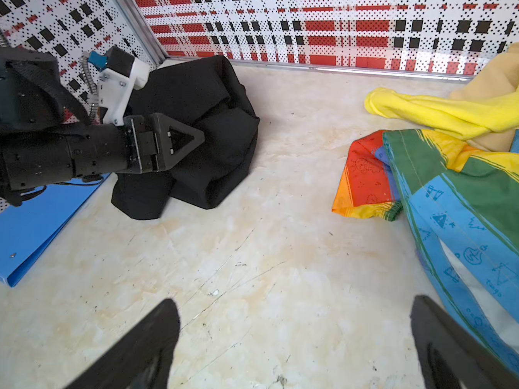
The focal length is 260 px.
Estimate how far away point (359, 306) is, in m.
0.301
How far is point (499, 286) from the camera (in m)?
0.233
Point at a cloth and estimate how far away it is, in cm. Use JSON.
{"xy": [367, 196], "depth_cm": 35.8}
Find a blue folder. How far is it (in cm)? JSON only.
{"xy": [8, 244], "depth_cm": 44.2}
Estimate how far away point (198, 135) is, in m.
0.383
